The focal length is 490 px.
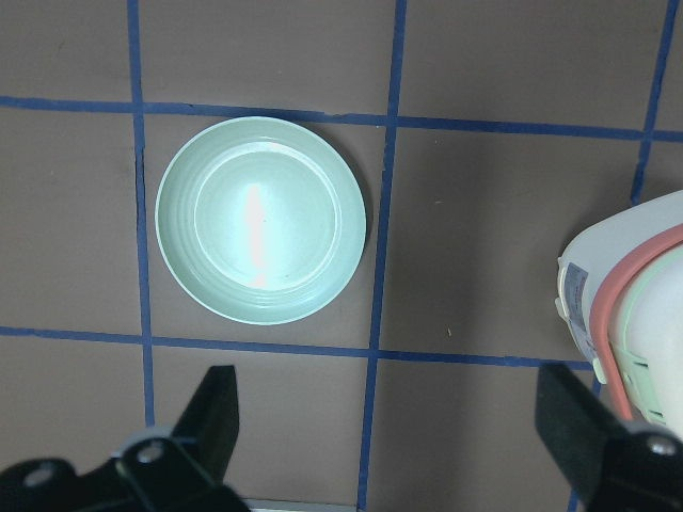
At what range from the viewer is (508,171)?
480mm

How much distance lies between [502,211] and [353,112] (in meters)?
0.17

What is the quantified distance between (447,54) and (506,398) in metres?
0.35

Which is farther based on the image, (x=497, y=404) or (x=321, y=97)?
(x=497, y=404)

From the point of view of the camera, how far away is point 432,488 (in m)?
0.54

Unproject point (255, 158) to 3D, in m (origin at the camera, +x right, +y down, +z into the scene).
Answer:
(-0.088, -0.094, 0.480)

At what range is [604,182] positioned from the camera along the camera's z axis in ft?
1.57

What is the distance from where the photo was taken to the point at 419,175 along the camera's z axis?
48.2 cm

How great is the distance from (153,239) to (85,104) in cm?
14.4

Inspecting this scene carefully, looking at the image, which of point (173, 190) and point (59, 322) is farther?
point (59, 322)

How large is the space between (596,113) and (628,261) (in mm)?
209

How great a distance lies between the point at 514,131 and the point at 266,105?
0.24m

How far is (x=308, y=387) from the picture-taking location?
1.713 feet

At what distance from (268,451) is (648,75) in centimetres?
53.6

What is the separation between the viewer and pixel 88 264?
504mm

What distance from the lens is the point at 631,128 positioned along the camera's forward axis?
1.544ft

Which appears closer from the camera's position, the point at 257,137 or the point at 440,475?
the point at 257,137

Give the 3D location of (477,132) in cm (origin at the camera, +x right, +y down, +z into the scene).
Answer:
(12.6, -11.8, 47.4)

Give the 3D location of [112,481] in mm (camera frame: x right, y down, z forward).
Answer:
(-47, 46, 99)

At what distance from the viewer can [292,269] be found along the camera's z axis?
0.50 metres

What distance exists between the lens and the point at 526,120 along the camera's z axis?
1.546ft
